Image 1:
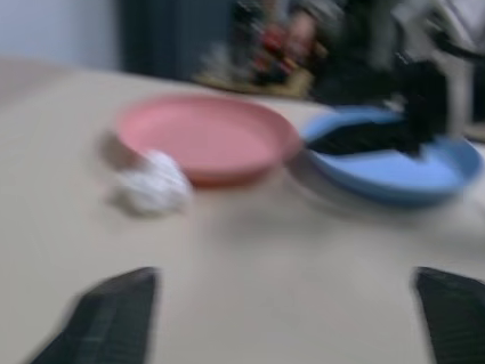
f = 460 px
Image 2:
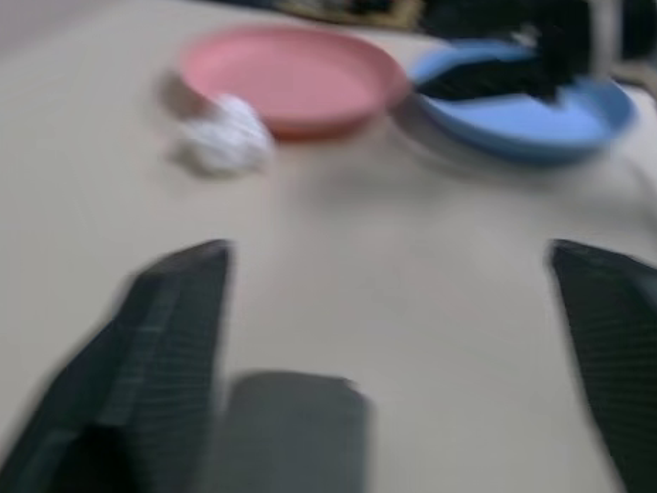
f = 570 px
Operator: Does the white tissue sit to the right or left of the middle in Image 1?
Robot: Left.
